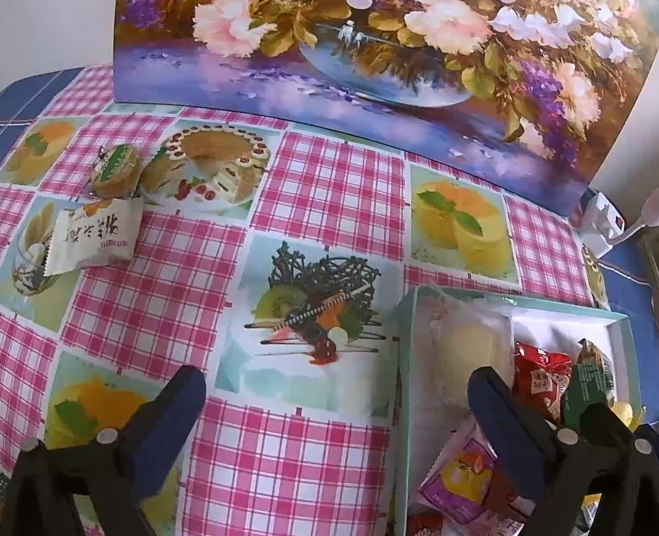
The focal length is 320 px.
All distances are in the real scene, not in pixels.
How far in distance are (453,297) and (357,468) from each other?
0.13 meters

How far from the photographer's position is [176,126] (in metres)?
0.27

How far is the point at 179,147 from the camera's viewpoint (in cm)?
26.0

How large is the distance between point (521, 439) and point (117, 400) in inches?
8.47

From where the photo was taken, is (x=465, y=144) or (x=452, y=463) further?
(x=465, y=144)

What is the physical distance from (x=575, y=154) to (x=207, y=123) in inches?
15.89

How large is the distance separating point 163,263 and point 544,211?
1.328 feet

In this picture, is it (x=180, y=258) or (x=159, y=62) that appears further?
(x=159, y=62)

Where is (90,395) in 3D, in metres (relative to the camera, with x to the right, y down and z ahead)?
(-0.161, 0.083, 0.154)

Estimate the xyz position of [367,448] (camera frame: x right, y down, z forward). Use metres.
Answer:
(0.023, 0.113, 0.175)

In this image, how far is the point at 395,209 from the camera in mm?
267

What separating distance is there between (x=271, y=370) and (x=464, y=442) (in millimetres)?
127

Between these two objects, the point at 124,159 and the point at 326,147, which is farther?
the point at 326,147

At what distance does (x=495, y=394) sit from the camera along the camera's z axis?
84 mm

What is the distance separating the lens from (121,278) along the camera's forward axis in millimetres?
196

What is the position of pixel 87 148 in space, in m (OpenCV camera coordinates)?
(-0.256, -0.128, 0.245)

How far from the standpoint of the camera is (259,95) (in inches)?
11.03

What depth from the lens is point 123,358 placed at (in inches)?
6.75

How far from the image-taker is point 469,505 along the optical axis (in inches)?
5.13

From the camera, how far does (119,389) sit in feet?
0.53

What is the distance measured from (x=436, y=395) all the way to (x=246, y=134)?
273 mm

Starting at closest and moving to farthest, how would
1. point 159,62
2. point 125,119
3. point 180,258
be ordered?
point 180,258 → point 159,62 → point 125,119

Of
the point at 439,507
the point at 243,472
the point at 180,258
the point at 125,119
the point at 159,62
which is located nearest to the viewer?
the point at 439,507
